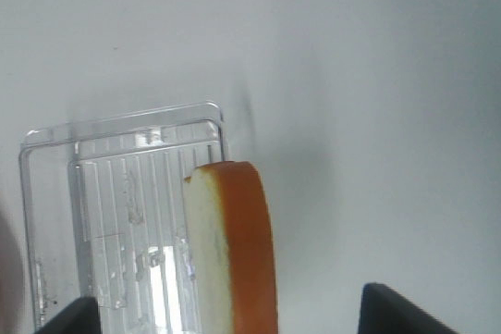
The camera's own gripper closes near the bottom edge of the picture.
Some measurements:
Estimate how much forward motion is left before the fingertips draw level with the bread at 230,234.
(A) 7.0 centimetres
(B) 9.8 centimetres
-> A
